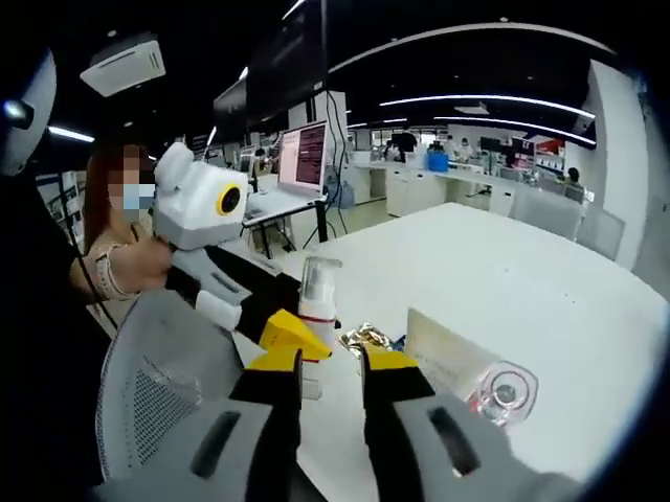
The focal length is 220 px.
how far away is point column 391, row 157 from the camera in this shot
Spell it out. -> Three hundred seventy-nine centimetres.
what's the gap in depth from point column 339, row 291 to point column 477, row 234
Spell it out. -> Twenty centimetres.
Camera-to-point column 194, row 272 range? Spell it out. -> Thirteen centimetres.
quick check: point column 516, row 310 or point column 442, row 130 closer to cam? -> Point column 516, row 310.
